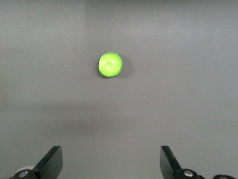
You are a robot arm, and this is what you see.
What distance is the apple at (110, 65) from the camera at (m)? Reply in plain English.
I'd estimate 0.480 m.

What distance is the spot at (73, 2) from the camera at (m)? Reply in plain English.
I'd estimate 0.520 m.

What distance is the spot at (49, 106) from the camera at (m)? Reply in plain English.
I'd estimate 0.588 m.

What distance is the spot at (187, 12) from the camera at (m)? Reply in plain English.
I'd estimate 0.522 m.

